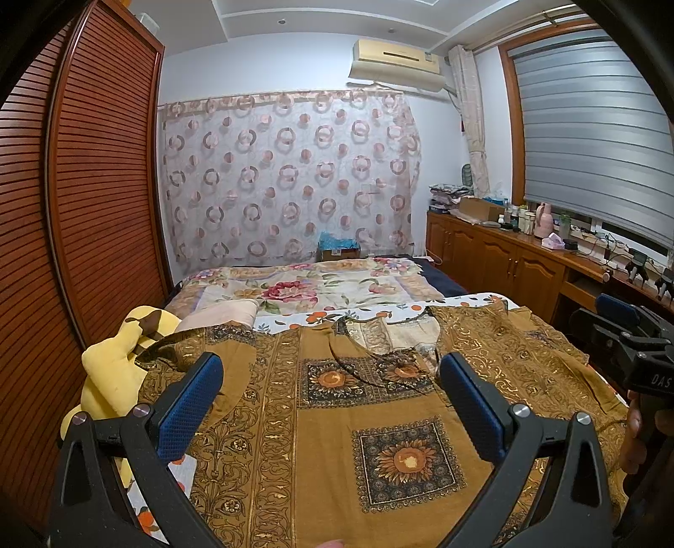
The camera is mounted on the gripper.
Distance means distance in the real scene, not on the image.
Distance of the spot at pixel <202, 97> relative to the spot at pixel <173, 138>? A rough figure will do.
Roughly 43 centimetres
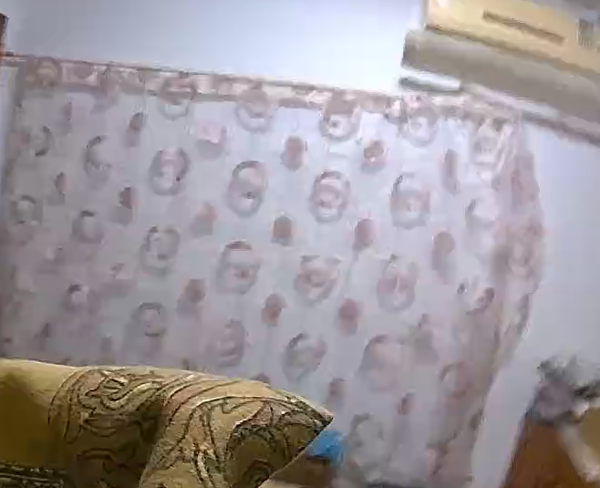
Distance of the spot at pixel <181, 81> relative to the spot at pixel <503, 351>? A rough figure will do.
Roughly 169 centimetres
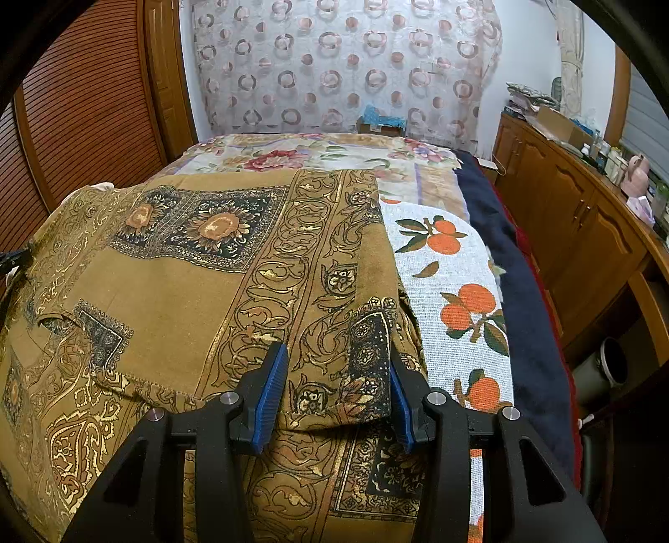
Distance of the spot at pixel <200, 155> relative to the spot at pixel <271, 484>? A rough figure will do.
Roughly 130 centimetres
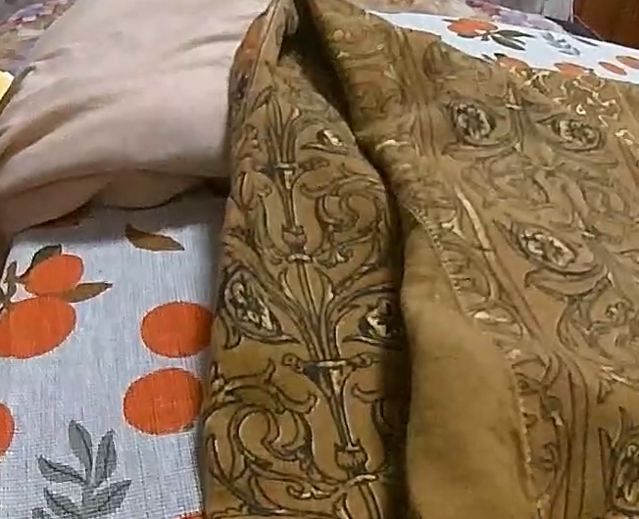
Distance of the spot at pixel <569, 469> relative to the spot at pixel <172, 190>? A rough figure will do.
Roughly 15 centimetres
